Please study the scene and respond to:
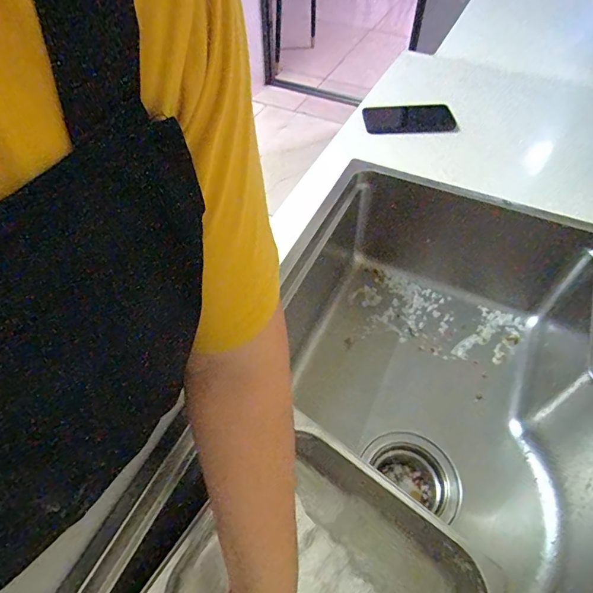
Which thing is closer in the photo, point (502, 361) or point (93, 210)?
point (93, 210)

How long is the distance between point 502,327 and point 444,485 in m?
0.302

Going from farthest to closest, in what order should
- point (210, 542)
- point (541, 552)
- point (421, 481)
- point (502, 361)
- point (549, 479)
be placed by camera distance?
point (502, 361), point (421, 481), point (549, 479), point (541, 552), point (210, 542)

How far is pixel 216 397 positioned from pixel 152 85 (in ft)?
0.706

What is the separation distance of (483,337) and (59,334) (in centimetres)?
67.9

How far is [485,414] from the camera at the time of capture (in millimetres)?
676

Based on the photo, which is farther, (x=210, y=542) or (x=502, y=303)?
(x=502, y=303)

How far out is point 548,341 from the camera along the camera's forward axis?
718mm

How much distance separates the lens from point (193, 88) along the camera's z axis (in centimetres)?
18.1

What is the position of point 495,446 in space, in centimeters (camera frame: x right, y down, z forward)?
(29.7, 22.3, 64.9)

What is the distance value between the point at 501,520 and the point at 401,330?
31.3cm

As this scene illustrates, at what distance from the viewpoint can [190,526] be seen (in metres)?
0.410

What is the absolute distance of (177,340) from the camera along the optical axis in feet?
0.823

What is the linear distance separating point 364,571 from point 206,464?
28.5cm

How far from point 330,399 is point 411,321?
0.657 feet

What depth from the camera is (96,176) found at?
7.73 inches

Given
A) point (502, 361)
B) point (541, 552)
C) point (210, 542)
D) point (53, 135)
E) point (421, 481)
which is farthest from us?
point (502, 361)

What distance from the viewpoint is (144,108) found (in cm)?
16.9

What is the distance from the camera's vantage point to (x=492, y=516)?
0.570 meters

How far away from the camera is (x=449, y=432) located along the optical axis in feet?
2.246

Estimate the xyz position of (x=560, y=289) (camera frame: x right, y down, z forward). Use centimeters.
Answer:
(42.5, -1.1, 70.0)

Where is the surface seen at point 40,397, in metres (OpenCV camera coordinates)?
(-0.139, 0.055, 0.236)

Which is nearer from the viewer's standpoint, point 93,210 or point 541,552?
point 93,210
